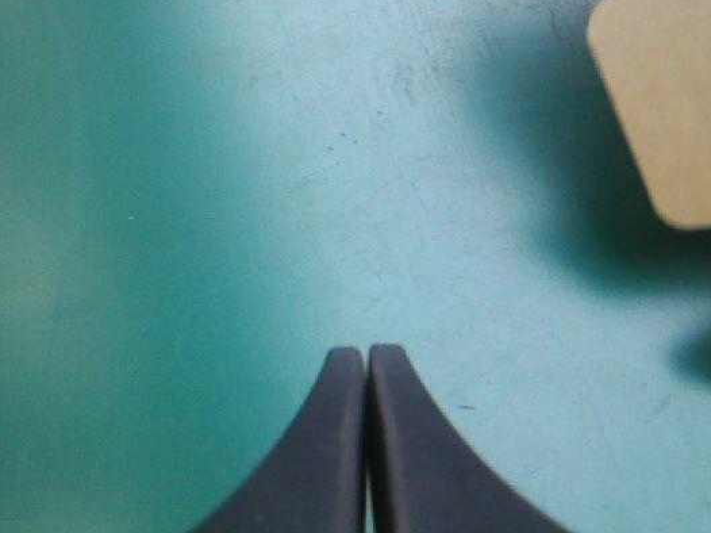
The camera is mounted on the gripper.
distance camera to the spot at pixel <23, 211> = 16.5 inches
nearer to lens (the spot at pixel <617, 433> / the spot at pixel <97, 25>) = the spot at pixel <617, 433>
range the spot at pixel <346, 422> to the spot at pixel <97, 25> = 18.7 inches
